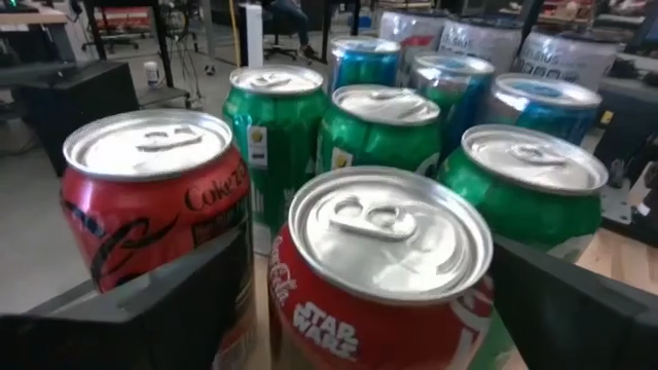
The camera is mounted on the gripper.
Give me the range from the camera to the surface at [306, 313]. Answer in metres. 0.081 meters.
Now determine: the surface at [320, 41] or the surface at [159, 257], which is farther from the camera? The surface at [320, 41].
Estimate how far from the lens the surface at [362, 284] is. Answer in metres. 0.075 meters.
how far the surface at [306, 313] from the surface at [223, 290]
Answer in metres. 0.025 meters.
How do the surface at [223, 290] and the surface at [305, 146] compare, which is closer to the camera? The surface at [223, 290].
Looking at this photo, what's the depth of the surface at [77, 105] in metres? 1.767 meters.
